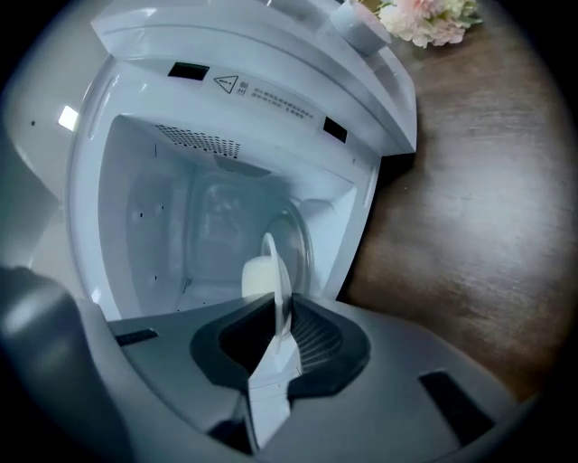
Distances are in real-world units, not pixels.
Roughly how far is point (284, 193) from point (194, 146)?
15.9 centimetres

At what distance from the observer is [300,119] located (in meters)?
0.074

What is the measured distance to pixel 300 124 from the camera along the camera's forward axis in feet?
0.246

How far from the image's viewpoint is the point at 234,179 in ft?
0.966

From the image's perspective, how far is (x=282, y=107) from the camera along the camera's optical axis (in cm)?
6.7

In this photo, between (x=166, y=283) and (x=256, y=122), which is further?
(x=166, y=283)

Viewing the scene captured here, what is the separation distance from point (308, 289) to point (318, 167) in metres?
0.122

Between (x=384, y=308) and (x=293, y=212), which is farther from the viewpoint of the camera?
(x=293, y=212)

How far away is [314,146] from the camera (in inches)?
3.31

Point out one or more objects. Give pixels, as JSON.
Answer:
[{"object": "dish", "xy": [270, 271]}, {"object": "glass tray", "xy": [303, 236]}]

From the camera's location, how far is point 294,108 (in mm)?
70

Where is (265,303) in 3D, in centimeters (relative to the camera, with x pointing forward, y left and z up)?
(8.8, 1.6, -5.2)

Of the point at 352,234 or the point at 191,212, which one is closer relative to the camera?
the point at 352,234

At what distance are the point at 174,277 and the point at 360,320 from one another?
345mm

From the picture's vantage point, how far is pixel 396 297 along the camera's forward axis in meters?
0.098

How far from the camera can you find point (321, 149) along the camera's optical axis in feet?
0.284

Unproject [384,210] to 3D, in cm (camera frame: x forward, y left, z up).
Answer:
(12.3, -9.9, 1.9)

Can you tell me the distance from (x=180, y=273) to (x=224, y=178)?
248 millimetres
